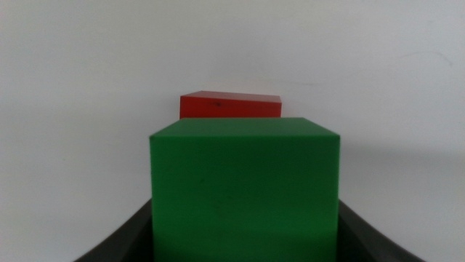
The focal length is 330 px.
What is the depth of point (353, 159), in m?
0.210
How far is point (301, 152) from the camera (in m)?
0.091
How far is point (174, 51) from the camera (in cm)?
20.7
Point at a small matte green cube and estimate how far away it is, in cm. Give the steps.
Location: (245, 186)
Opposite edges: (152, 189), (338, 189)
Size in pixels = 338 - 152 = 186 px
Physical size ≈ 5.3 cm
Depth = focal length × physical size / size in pixels = 330 × 5.3 / 186 = 9.4 cm
